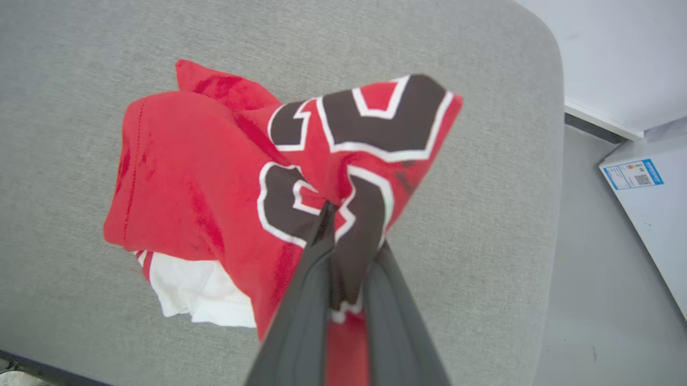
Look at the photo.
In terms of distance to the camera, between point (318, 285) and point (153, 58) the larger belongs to point (153, 58).
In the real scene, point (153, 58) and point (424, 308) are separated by 12.6in, point to point.
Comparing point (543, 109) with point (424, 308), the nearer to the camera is point (424, 308).
